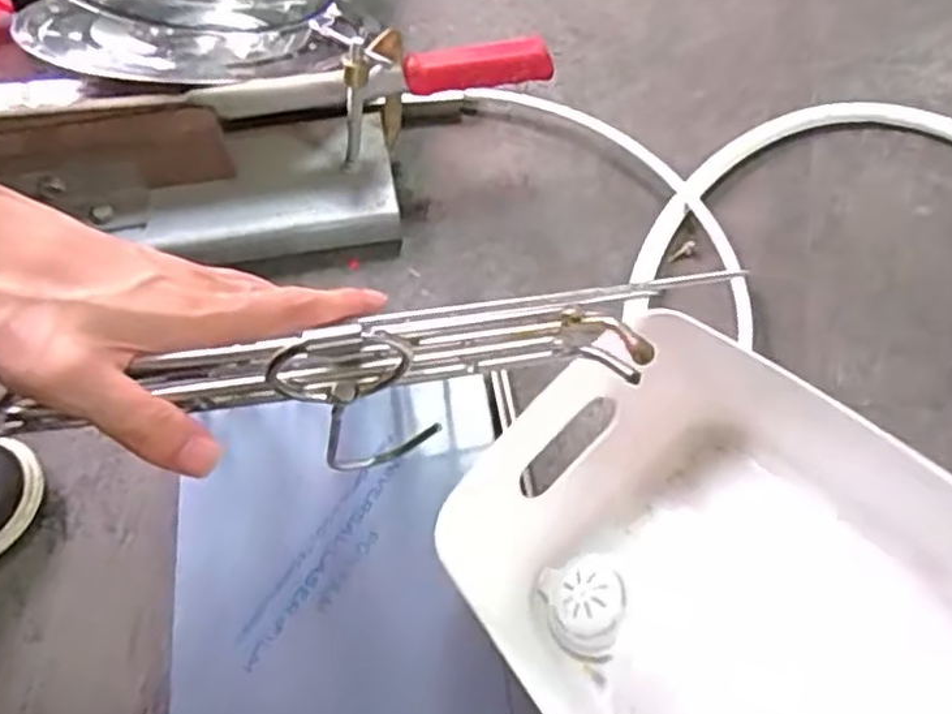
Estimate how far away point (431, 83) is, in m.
0.624
